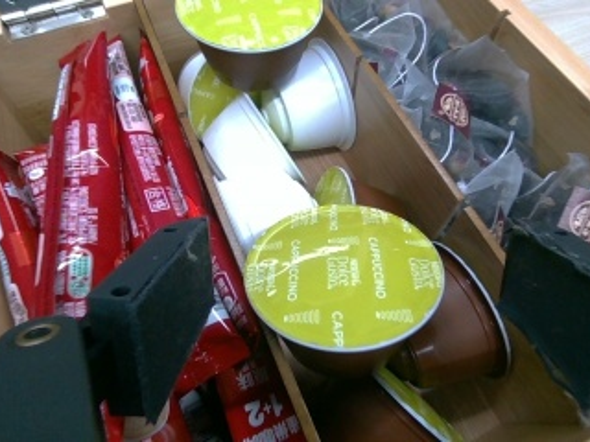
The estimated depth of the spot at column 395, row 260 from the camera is 10.6 cm.
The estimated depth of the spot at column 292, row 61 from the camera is 15.3 cm.
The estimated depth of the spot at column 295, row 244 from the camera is 11.4 cm.
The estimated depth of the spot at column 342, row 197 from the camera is 14.8 cm.
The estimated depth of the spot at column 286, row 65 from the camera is 15.3 cm.
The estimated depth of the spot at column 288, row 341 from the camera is 9.3 cm.
